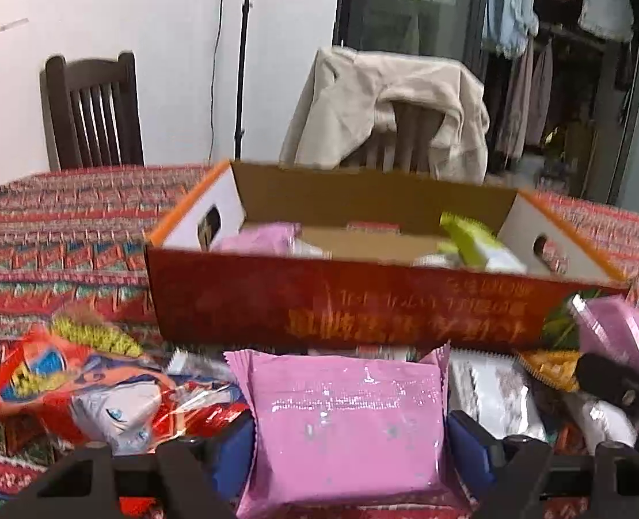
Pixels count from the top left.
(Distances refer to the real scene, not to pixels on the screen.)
Going straight from point [575, 94] to point [72, 35] covers 3.80 m.
Comparing point [107, 235] with point [582, 140], the nearer to the camera is point [107, 235].
The range from the camera to point [513, 54] is 2.24 m.
Point [422, 348] sits 0.27 m from the camera.
From the lens, point [482, 0] is about 1.73 m away.
Given point [575, 94] and point [72, 35], the farther one from the lens is point [575, 94].
